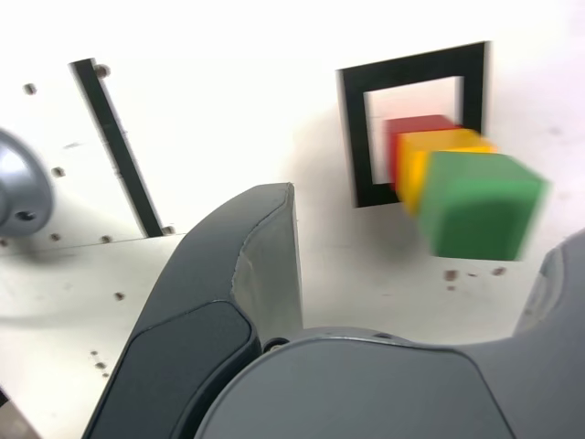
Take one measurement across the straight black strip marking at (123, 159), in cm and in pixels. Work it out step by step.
Physical size ≈ 14.9 cm
Endpoints: (81, 60), (156, 236)
Size in pixels = √((156 − 81)² + (236 − 60)²) = 191 px
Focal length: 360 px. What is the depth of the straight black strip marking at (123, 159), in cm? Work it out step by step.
Depth = focal length × physical size / size in pixels = 360 × 14.9 / 191 = 28.1 cm
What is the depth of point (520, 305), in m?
0.319
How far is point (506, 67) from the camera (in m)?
0.234
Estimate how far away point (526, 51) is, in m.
0.229
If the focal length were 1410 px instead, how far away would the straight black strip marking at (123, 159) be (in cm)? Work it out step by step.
Depth = focal length × physical size / size in pixels = 1410 × 14.9 / 191 = 110.0 cm
